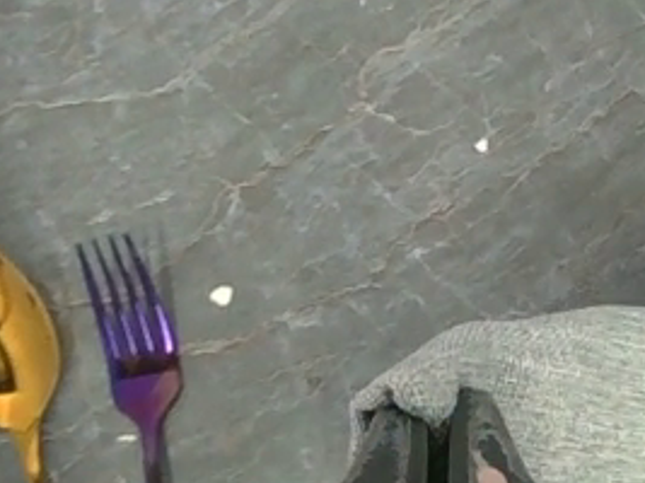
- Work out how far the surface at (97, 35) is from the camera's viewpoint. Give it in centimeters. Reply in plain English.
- From where the picture was taken, the surface at (97, 35) is about 38.1 centimetres away.
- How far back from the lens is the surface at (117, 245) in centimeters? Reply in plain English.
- The scene depth at the surface at (117, 245) is 36.0 centimetres.
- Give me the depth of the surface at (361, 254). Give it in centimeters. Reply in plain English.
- In this image, the depth of the surface at (361, 254) is roughly 33.8 centimetres.
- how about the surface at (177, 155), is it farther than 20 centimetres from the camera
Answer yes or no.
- Yes.
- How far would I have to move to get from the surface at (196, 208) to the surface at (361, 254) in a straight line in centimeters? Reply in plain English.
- The surface at (361, 254) lies at a distance from the surface at (196, 208) of about 5.9 centimetres.
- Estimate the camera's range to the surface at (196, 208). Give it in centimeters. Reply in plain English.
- From the viewpoint of this photo, the surface at (196, 208) is 35.6 centimetres away.
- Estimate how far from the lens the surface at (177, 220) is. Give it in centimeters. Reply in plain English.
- In camera coordinates, the surface at (177, 220) has a depth of 35.7 centimetres.
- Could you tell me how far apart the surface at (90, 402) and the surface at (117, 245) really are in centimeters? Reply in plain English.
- Measured in 3D, the distance from the surface at (90, 402) to the surface at (117, 245) is 5.3 centimetres.
